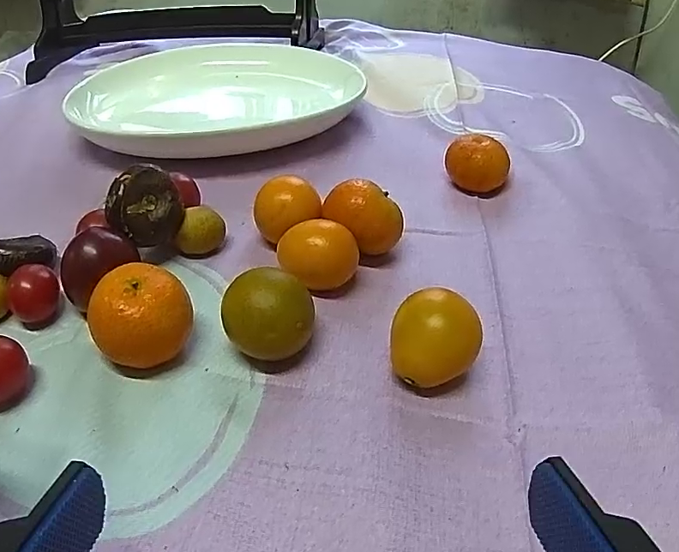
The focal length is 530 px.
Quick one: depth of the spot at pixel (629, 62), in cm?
About 102.4 cm.
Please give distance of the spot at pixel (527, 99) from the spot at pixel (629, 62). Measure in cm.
Roughly 80.2 cm.
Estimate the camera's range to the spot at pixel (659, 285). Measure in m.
I'd estimate 0.270 m.
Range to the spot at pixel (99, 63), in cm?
It's about 57.3 cm away.
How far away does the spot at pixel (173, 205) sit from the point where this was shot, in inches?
10.2 in from the camera.
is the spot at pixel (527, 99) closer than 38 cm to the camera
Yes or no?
No.
